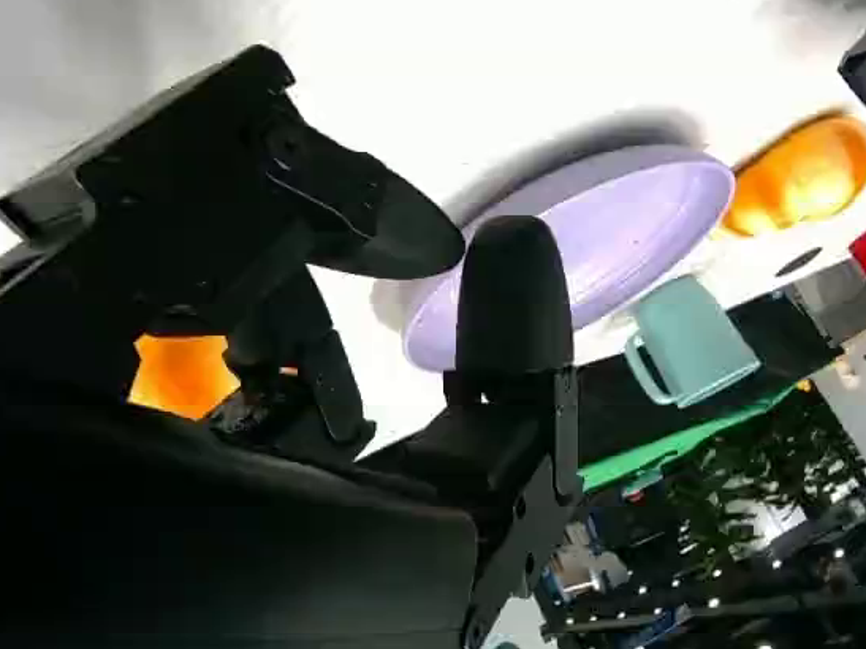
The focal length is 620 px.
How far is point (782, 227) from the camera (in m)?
0.37
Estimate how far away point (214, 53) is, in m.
0.15
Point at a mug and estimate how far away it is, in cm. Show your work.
Position in the image: (700, 355)
Opposite edges: (637, 378), (726, 314)
Span in pixels = √((726 - 637)² + (378 - 314)²) = 110 px
Physical span ≈ 9.3 cm
Depth = focal length · physical span / span in pixels = 620 · 9.3 / 110 = 52.4 cm
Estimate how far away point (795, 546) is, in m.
4.10
